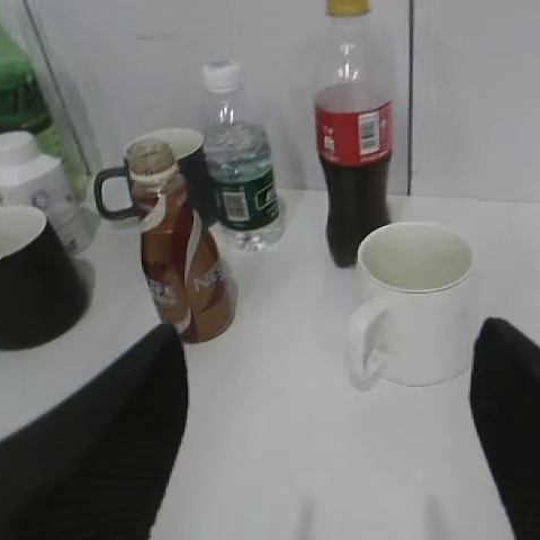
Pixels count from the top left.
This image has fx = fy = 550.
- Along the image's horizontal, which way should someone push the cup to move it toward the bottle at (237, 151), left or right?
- left
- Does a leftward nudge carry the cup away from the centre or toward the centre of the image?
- toward the centre
